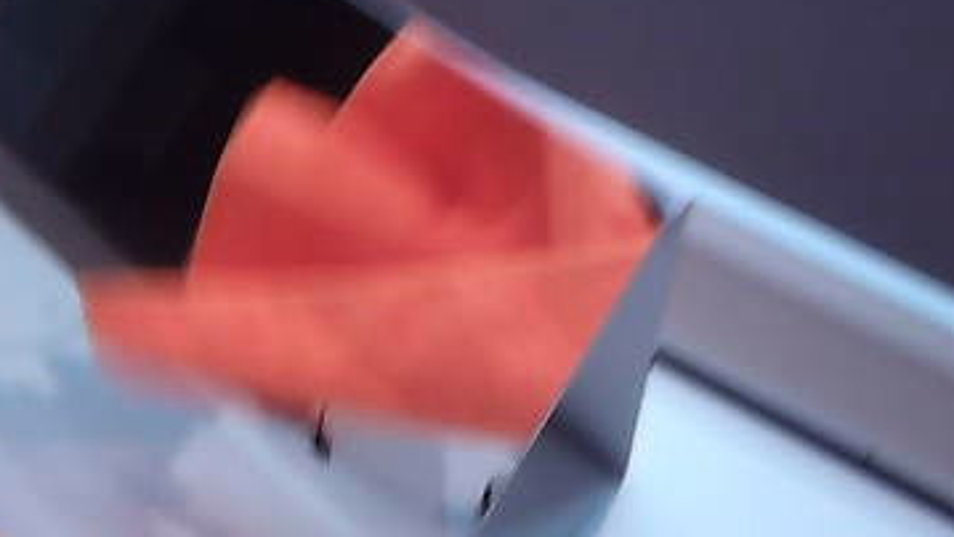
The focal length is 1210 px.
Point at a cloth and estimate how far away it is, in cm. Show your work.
Pixel: (413, 253)
Edge pixels: (223, 156), (551, 402)
Size in pixels = sqrt((551 - 223)**2 + (402 - 156)**2) = 410 px
True size ~ 10.5 cm
Distance = focal length * true size / size in pixels = 1210 * 10.5 / 410 = 31.0 cm
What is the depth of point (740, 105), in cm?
60.0
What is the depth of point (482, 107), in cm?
27.9
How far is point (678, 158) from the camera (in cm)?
63.2
